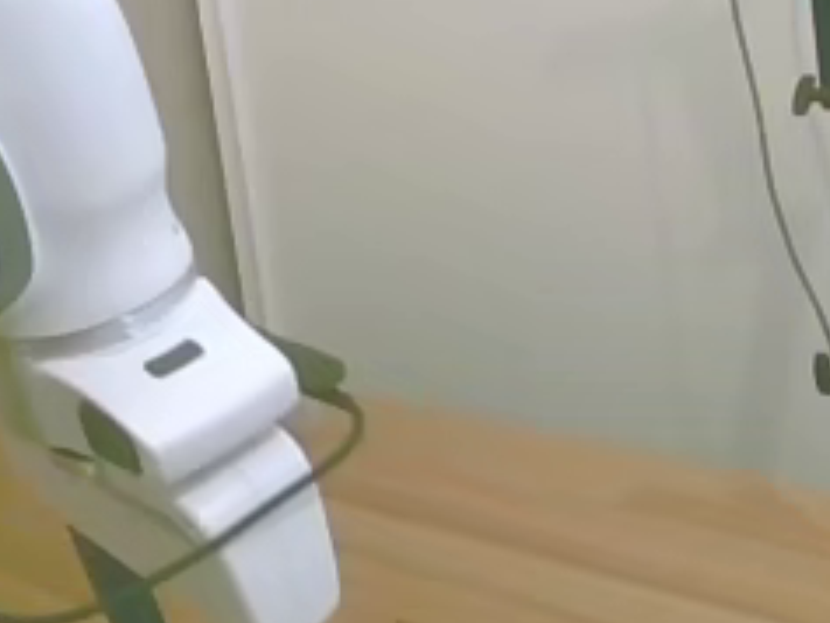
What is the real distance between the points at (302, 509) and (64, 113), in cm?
15.8
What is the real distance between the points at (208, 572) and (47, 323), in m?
0.11
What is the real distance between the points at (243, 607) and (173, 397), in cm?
7.6
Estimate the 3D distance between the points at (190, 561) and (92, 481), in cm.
6.7
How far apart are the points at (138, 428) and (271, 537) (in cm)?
6.0
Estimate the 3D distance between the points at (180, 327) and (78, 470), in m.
0.10
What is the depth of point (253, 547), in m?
0.46
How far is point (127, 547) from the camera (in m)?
0.54
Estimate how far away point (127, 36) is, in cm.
47.0
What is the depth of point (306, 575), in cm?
47.5
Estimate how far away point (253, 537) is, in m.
0.46
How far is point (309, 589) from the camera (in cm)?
47.7
